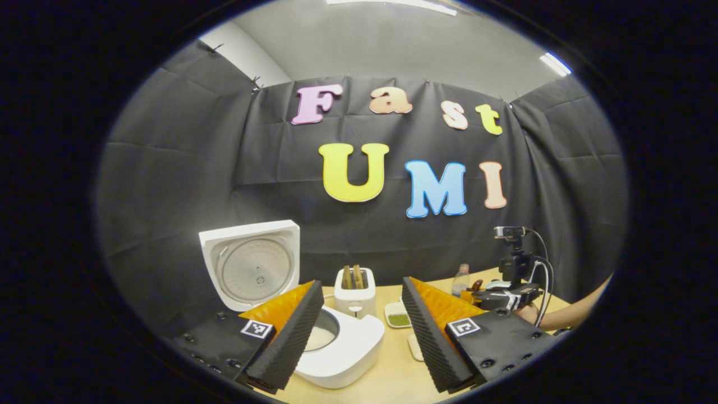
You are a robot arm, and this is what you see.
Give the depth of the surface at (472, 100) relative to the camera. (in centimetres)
87.6 cm
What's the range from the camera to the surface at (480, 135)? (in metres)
0.882 m
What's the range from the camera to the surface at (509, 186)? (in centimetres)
88.1 cm
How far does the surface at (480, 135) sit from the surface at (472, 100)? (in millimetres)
331 mm
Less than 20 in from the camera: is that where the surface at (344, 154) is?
no
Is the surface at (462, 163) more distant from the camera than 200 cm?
no
